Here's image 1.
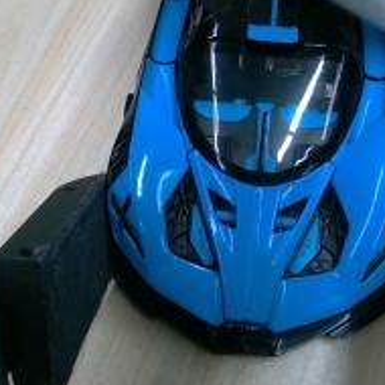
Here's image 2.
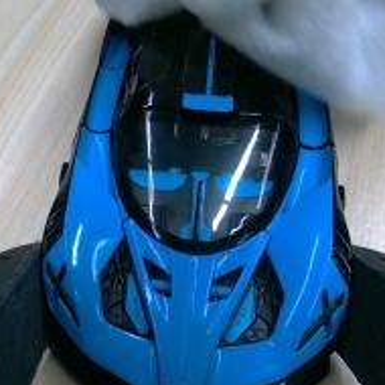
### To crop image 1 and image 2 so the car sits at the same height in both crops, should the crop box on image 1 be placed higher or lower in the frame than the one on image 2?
higher

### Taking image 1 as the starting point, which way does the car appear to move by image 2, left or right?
left

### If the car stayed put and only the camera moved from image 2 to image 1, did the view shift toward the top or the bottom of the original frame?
the bottom

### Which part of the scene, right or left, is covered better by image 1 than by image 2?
left

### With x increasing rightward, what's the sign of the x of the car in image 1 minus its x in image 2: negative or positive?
positive

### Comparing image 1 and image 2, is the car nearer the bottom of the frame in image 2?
yes

